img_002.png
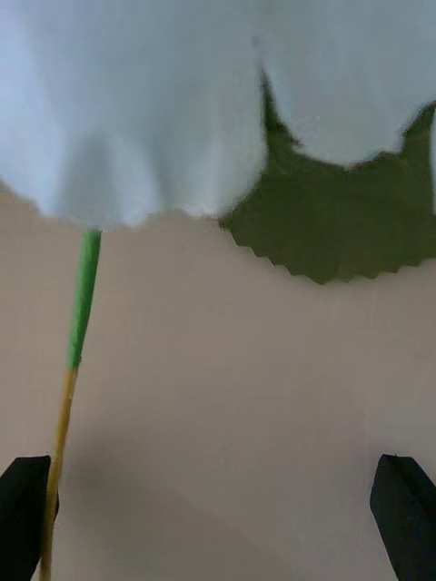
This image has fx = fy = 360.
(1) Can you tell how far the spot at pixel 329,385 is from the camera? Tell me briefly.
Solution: 10.8 cm from the camera.
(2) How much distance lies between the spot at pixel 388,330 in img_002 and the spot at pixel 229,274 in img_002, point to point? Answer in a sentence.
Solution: That's roughly 5.1 cm.
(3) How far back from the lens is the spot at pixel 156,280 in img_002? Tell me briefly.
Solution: Close to 11.2 cm.
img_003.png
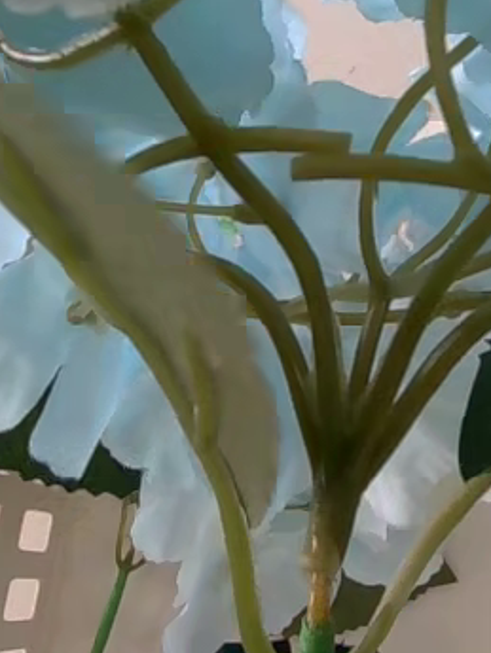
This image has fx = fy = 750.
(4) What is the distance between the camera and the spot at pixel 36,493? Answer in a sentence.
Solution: Its depth is about 30.6 cm.
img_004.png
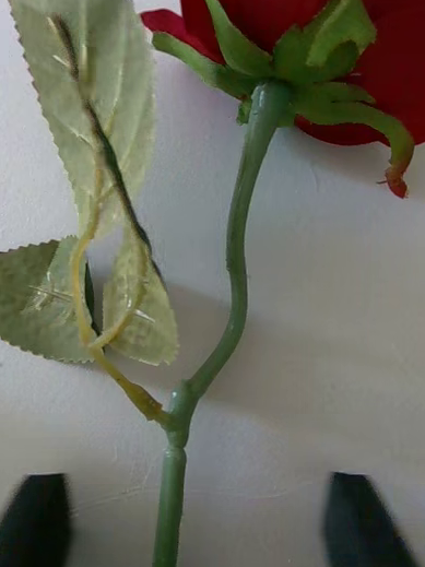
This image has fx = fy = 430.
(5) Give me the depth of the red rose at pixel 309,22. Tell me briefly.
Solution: Roughly 8.7 cm from the viewpoint.
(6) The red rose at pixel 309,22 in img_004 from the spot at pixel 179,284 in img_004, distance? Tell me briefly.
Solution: Around 7.1 cm, point to point.
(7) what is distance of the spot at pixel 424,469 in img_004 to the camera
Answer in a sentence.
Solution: I'd say 11.2 cm.
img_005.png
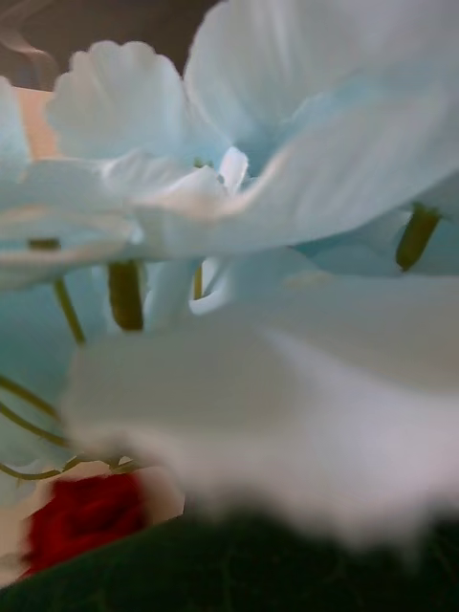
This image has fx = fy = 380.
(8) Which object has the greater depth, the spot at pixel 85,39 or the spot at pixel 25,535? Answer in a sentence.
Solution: I think the spot at pixel 85,39.
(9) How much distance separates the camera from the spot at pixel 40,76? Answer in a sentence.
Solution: It's about 140.0 cm away.
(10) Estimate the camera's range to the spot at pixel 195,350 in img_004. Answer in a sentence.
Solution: The camera is 11.8 cm from the spot at pixel 195,350 in img_004.
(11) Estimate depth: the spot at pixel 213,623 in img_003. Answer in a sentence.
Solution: That's 21.2 cm.
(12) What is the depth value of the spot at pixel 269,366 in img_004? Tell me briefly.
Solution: Around 11.8 cm.
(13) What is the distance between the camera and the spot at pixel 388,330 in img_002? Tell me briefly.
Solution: About 10.8 cm from the camera.
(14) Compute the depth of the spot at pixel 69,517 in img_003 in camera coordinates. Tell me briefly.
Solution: 32.6 cm, roughly.
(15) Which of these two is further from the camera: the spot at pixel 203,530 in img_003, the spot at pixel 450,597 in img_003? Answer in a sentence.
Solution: The spot at pixel 450,597 in img_003 is further.
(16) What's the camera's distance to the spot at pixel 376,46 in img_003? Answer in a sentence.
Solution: The depth is 38.8 cm.
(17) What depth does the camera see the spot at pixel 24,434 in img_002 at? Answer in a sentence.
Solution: It's 11.3 cm away.
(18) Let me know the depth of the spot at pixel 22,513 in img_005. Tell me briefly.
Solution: 30.7 cm from the camera.
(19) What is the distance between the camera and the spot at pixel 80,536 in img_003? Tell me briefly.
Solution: Roughly 32.2 cm from the viewpoint.
